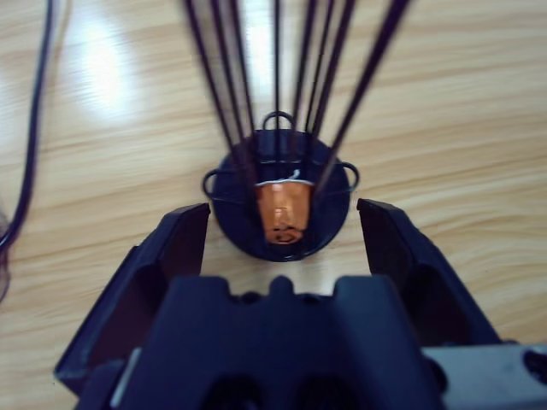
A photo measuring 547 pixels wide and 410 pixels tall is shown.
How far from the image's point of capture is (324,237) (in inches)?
7.41

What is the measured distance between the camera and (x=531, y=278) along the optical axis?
19.7cm

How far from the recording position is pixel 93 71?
23.3cm

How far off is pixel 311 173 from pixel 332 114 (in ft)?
0.235

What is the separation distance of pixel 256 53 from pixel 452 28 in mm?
207

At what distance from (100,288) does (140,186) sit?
8.3 centimetres

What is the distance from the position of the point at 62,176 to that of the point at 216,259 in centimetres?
14.8

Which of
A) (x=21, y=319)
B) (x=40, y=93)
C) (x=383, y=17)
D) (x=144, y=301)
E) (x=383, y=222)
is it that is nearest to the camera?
(x=144, y=301)

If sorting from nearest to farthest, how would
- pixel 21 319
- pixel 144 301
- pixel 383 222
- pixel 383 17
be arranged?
pixel 144 301
pixel 383 222
pixel 21 319
pixel 383 17

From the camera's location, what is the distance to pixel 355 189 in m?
0.197

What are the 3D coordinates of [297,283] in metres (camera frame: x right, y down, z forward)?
(0.012, 0.050, 0.191)

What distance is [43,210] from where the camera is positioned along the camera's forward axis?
0.200 metres

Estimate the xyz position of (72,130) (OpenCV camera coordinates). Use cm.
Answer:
(-18.1, -7.6, 21.8)

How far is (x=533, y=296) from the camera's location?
194 millimetres

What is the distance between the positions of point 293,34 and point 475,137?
7.76 inches

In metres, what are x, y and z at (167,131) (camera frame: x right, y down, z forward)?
(-0.098, -0.074, 0.219)

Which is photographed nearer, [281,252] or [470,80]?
[281,252]

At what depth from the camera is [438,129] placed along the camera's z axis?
0.748 ft

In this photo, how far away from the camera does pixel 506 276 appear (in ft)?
0.647

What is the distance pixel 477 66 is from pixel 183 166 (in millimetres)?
299

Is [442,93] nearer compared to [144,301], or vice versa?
[144,301]

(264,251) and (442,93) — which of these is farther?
(442,93)

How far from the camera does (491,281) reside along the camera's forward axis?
19.6 centimetres
